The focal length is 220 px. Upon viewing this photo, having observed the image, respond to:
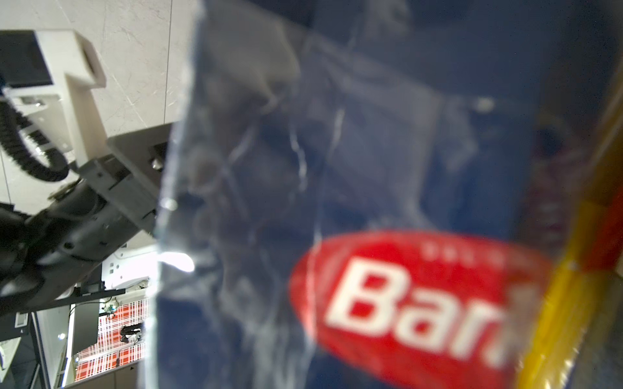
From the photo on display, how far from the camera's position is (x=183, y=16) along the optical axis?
45.5 cm

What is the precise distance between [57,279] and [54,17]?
0.460 meters

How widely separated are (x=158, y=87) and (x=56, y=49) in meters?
0.402

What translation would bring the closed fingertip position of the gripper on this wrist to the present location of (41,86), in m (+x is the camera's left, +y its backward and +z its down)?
(0.164, -0.045, -0.116)

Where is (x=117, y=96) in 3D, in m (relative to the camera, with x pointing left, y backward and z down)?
(0.378, -0.457, -0.193)

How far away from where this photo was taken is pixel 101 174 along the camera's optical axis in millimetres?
144

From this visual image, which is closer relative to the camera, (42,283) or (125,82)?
(42,283)

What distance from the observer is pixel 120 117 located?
476 mm

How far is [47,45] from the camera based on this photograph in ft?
0.454

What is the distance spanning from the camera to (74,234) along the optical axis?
0.538 feet

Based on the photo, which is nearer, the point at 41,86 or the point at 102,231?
the point at 41,86

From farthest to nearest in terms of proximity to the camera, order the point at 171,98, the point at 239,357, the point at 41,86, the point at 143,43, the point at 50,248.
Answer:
the point at 171,98 → the point at 143,43 → the point at 50,248 → the point at 41,86 → the point at 239,357

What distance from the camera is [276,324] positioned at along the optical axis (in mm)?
89

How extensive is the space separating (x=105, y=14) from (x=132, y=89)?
120 millimetres

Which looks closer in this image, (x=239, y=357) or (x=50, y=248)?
(x=239, y=357)

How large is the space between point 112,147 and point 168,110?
0.462 meters

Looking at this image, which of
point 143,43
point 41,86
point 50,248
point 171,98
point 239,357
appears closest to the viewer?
point 239,357

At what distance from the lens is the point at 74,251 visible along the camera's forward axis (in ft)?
0.546

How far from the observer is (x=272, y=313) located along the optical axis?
0.090m

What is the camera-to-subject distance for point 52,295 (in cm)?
17.1

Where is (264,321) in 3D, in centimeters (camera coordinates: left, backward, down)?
(1.4, -8.9, 4.8)

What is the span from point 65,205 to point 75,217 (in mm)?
11

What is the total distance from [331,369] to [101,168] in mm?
172

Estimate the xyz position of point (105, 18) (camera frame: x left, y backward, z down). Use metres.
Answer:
(0.353, -0.401, -0.304)

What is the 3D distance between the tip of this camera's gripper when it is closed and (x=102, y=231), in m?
0.170
